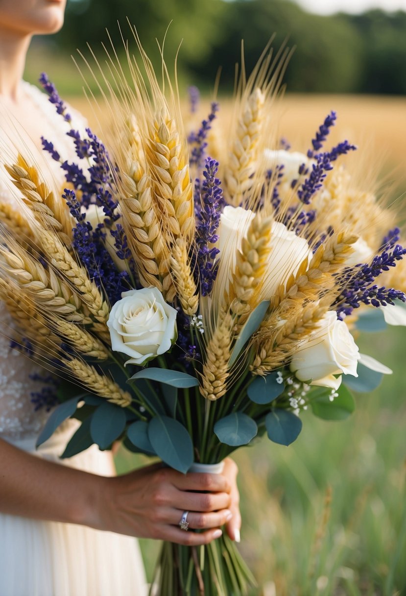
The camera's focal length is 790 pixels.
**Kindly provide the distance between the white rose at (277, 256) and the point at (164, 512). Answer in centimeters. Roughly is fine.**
28 cm

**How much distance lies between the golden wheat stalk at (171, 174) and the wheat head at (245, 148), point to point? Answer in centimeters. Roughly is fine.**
13 cm

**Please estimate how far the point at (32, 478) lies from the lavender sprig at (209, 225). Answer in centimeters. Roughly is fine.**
33 cm

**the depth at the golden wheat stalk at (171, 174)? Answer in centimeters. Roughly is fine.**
65 cm

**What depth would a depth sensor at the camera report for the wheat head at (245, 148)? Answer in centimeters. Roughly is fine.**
75 cm

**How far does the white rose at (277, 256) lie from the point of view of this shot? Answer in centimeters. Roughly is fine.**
67 cm

